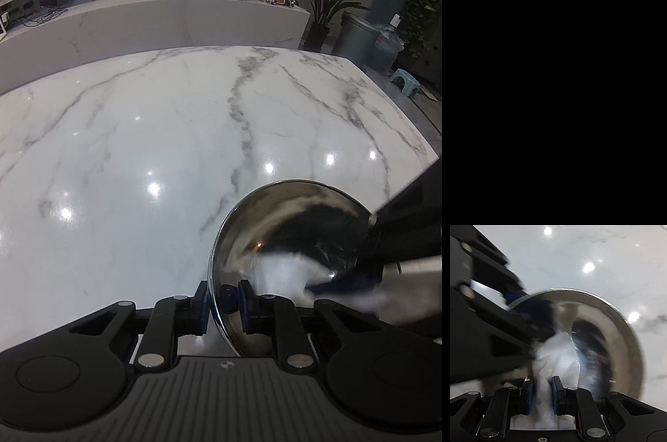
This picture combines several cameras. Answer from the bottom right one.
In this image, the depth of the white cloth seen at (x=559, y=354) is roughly 147 millimetres.
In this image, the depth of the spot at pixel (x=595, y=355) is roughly 152 millimetres.
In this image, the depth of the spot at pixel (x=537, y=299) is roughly 144 millimetres.
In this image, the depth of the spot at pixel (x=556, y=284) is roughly 238 millimetres.
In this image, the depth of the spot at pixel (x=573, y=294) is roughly 141 millimetres.
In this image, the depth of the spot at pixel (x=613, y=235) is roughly 279 millimetres.
